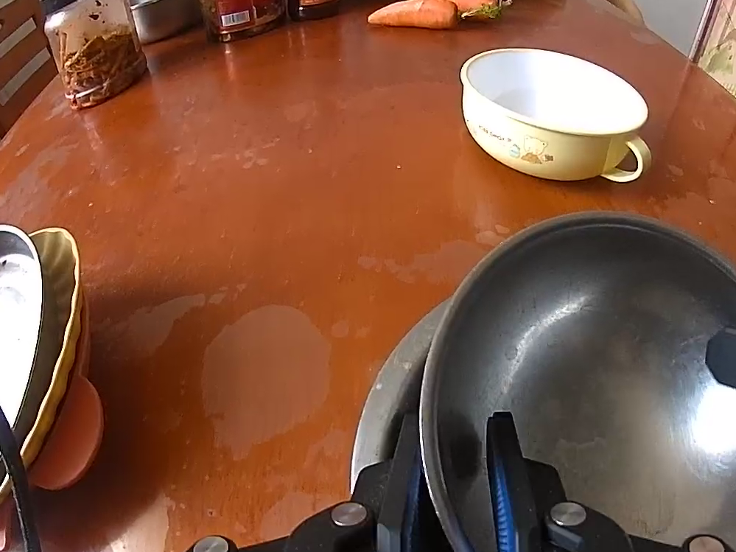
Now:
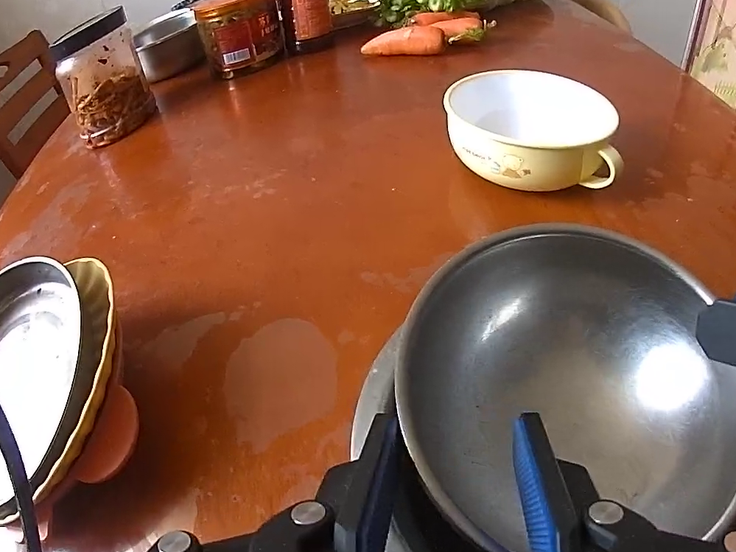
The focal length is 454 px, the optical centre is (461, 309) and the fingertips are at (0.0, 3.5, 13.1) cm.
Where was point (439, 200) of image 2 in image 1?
[444, 181]
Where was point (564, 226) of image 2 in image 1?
[623, 217]
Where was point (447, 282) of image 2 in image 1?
[492, 272]
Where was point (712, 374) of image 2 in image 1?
out of view
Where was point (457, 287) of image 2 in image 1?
[501, 279]
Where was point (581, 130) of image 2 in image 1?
[608, 118]
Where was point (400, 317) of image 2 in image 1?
[411, 309]
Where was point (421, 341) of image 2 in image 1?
[459, 338]
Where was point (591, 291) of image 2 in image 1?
[645, 294]
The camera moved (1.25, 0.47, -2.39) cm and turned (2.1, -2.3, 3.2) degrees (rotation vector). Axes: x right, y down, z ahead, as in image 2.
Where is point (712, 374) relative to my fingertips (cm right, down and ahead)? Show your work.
Match in image 1: out of view, so can't triangulate
Estimated depth ≈ 13.8 cm
Right of the camera ≈ 8.6 cm
Down from the camera ≈ 2.2 cm
Offset = (right, down, depth) − fingertips = (8.6, 2.2, 13.8) − (0.0, 3.5, 13.1) = (8.6, -1.3, 0.7) cm
Would closing now pinch that exact spot? no
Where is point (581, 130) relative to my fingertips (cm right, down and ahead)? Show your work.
Match in image 1: (608, 118)
Lens distortion: too large to triangulate
Estimated depth ≈ 28.9 cm
Right of the camera ≈ 8.3 cm
Down from the camera ≈ -12.4 cm
Offset = (right, down, depth) − fingertips = (8.3, -12.4, 28.9) − (0.0, 3.5, 13.1) = (8.3, -15.9, 15.8) cm
Would closing now pinch that exact spot? no
